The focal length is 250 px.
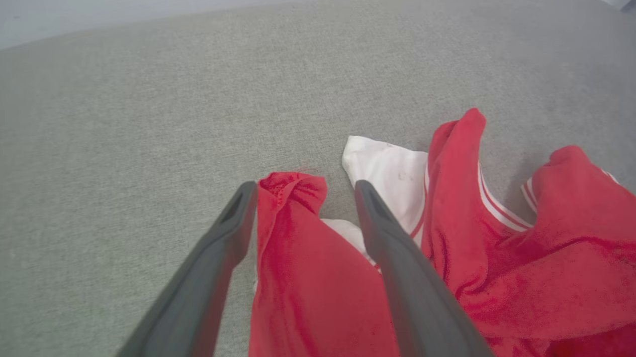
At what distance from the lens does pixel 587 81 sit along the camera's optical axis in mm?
285

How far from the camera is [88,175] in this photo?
18.9 cm

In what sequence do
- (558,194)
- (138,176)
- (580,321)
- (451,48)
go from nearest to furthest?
1. (580,321)
2. (558,194)
3. (138,176)
4. (451,48)

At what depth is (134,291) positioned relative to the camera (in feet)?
0.529

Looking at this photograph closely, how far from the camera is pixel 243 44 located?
0.265 metres

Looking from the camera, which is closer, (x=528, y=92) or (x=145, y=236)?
(x=145, y=236)

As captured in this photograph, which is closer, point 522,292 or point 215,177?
point 522,292

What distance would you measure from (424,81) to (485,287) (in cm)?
19.9

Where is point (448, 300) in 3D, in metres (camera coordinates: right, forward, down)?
(0.031, 0.059, 0.029)

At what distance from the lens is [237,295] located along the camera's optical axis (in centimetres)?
16.6

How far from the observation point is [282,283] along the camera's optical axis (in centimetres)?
15.3

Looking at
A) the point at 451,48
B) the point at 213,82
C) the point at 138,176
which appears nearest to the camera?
the point at 138,176

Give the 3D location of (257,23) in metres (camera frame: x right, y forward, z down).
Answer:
(-0.073, 0.287, -0.188)

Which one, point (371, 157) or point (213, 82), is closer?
point (371, 157)

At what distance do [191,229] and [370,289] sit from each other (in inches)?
5.13

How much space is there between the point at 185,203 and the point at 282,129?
0.098m

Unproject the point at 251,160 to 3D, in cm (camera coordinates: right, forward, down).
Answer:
(-5.5, 20.3, -1.5)

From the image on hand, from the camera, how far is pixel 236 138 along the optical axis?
210 mm

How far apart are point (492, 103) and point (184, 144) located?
0.992ft

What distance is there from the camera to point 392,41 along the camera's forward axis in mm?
281

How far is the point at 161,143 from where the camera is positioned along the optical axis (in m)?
0.205

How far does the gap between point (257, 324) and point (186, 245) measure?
75 mm

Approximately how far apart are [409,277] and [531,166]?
238 millimetres
